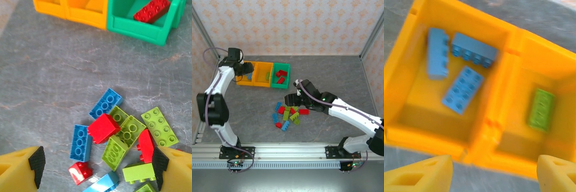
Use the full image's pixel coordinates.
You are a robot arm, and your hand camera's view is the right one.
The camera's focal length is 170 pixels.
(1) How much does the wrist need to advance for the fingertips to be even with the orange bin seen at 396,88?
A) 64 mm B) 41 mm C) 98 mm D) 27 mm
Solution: C
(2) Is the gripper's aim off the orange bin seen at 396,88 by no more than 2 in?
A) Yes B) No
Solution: B
